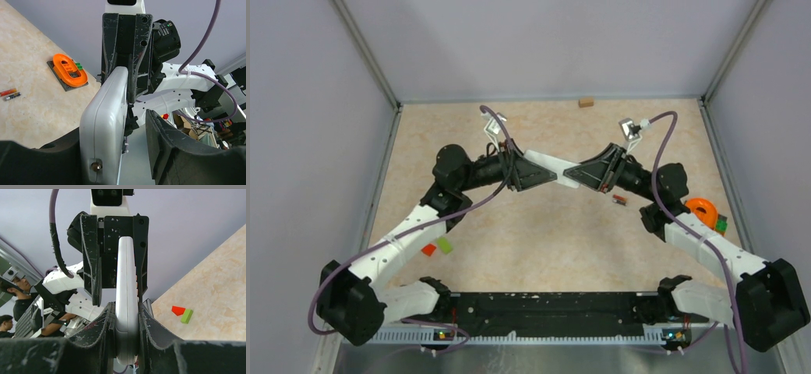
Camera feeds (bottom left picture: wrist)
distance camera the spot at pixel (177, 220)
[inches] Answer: 28 inches
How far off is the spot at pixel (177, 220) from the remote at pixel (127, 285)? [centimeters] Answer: 68 centimeters
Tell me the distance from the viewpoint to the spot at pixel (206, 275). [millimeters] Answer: 631 millimeters
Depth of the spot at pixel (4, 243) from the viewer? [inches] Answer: 31 inches
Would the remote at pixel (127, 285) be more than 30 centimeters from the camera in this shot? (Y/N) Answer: N
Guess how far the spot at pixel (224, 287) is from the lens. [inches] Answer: 20 inches
